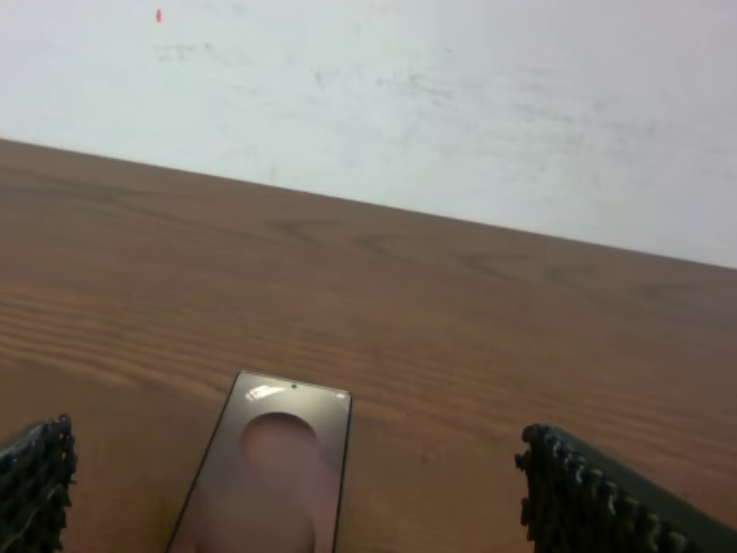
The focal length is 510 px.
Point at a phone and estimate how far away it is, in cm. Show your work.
Pixel: (264, 499)
Edges: (203, 461), (341, 480)
Size in the image = sqrt((341 - 203)^2 + (480 - 461)^2) = 139 px
True size ≈ 7.9 cm
Distance from the camera = focal length * true size / size in the image = 510 * 7.9 / 139 = 29.0 cm
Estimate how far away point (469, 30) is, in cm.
52.8
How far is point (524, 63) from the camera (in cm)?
54.4
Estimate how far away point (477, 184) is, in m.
0.614
